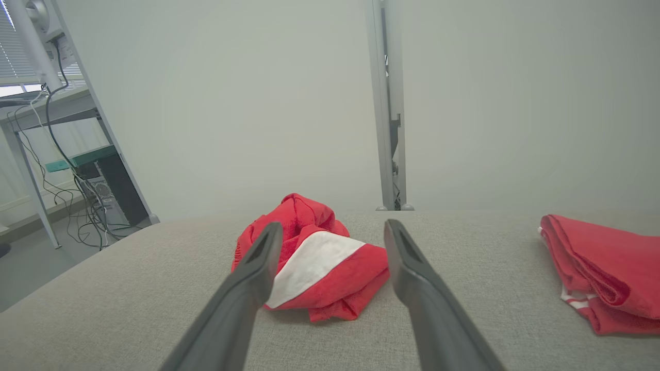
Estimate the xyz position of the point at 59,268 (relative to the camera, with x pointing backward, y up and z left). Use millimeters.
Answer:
(-1312, -341, 1453)

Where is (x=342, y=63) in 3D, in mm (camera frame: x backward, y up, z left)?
(-632, 353, -32)

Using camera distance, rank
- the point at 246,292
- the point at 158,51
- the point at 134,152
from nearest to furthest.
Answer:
the point at 246,292 → the point at 158,51 → the point at 134,152

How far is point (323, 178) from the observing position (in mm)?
779

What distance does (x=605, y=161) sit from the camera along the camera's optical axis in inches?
21.72

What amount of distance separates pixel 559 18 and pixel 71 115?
5.353ft

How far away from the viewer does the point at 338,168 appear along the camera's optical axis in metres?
0.75

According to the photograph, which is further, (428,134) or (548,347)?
(428,134)

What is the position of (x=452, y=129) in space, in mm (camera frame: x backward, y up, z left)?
(-626, 187, -306)

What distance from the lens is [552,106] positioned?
0.54 meters

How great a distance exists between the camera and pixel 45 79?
3.345ft

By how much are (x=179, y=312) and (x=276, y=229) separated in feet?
0.90

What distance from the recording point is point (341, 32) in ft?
1.98

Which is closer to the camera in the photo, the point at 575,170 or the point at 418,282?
the point at 418,282

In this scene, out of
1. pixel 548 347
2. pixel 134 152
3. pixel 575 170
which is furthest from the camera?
pixel 134 152

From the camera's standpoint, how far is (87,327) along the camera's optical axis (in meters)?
0.30

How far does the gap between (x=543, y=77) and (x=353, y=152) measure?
0.45 m

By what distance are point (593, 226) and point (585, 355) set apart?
15.2 cm

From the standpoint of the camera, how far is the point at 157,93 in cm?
80.1

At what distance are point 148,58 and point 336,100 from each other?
23.69 inches

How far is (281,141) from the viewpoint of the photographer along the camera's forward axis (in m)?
0.76

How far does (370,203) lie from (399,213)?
1.050ft

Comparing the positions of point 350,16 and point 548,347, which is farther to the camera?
point 350,16
